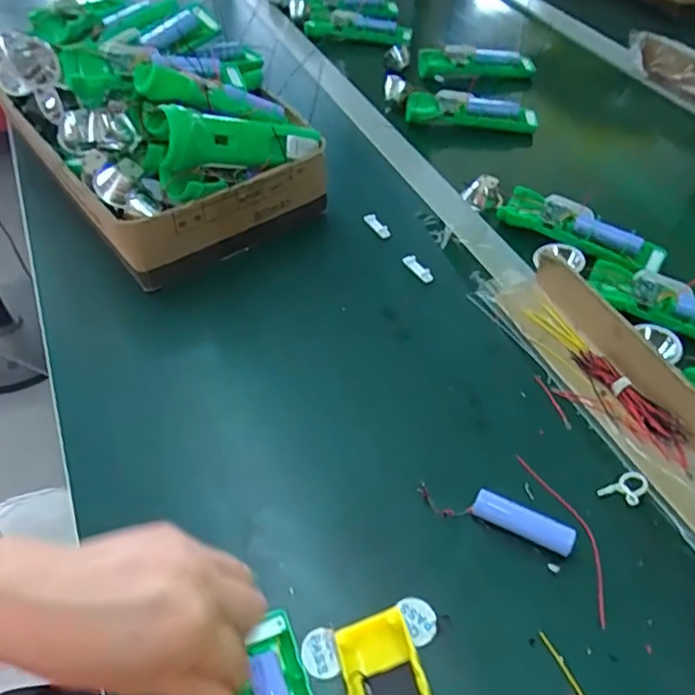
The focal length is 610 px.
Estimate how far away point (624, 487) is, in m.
0.43
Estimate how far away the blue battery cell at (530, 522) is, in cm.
40.7
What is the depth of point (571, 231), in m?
0.61
